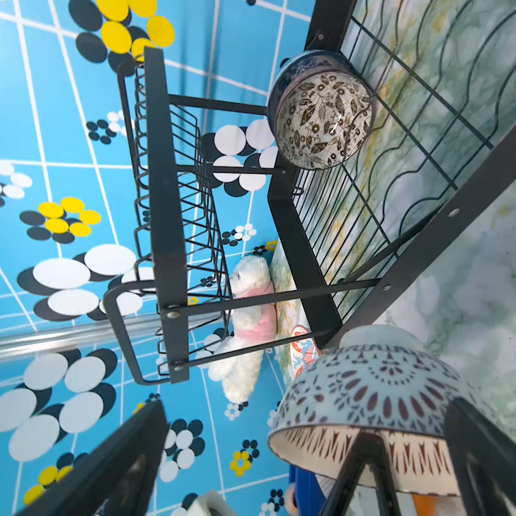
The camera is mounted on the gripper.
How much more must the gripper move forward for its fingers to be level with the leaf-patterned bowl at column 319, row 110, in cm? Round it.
Approx. 29 centimeters.
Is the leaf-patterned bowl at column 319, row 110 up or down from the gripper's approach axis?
Up.
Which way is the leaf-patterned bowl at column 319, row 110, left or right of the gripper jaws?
right
